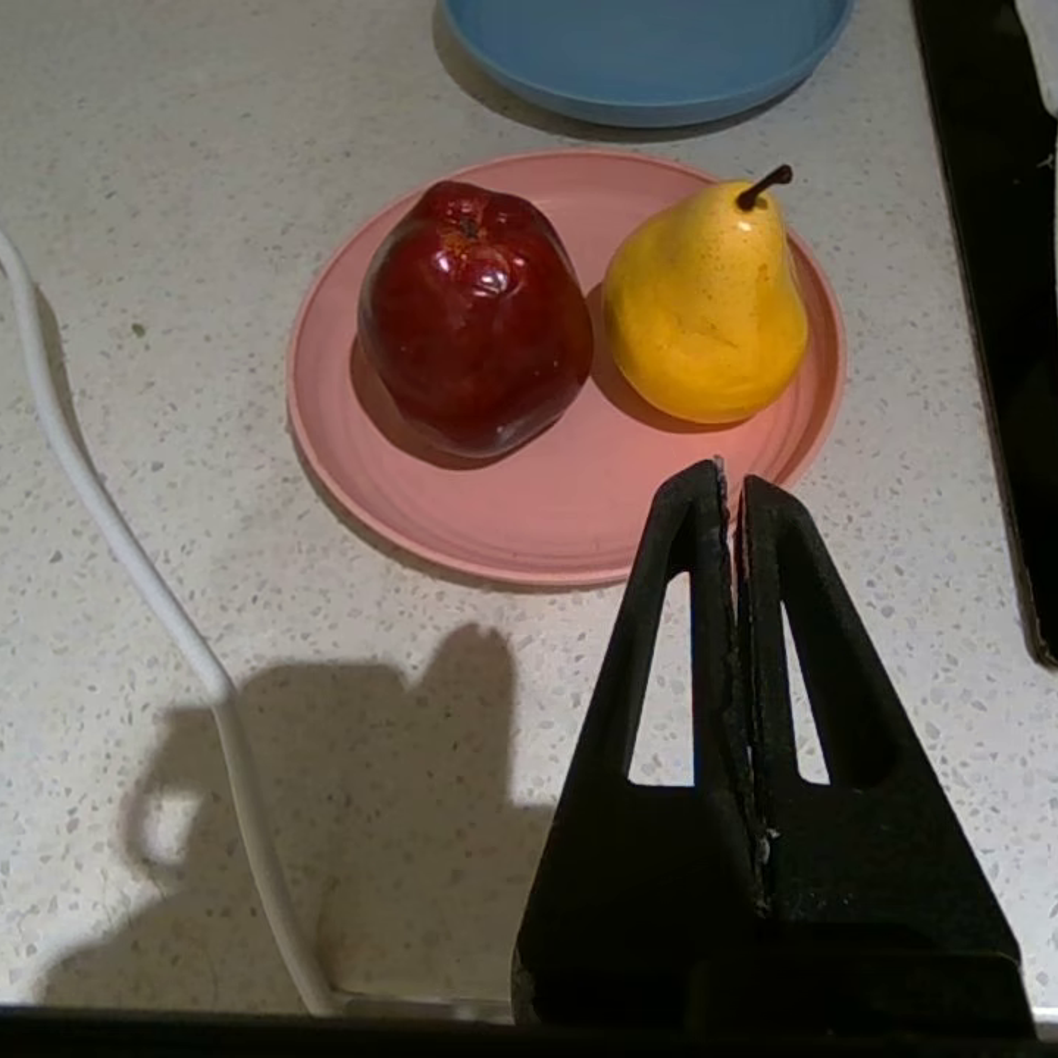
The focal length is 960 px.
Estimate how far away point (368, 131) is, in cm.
41.8
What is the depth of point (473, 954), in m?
0.26
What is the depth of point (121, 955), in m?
0.25
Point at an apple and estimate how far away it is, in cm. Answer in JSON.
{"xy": [473, 335], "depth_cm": 27.2}
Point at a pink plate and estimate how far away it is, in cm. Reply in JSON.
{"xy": [566, 516], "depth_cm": 31.7}
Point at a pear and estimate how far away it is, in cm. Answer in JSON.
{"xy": [703, 300], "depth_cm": 28.6}
